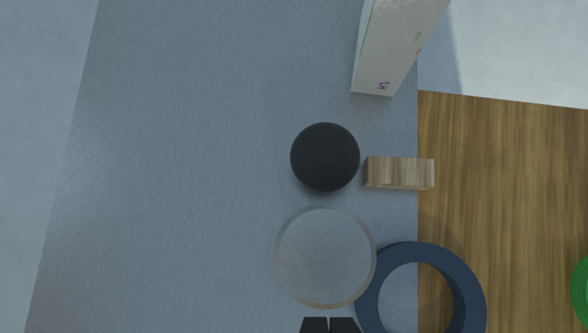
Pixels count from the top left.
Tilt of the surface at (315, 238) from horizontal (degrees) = 0 degrees
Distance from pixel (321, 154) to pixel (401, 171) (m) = 0.09 m
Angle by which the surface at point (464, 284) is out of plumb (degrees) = 90 degrees
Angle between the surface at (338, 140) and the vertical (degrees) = 67 degrees
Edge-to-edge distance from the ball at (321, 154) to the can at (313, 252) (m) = 0.02 m
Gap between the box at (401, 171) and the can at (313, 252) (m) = 0.04 m
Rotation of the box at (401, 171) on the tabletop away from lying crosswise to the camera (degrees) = 4 degrees
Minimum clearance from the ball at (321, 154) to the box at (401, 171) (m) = 0.01 m
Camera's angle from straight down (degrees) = 12 degrees
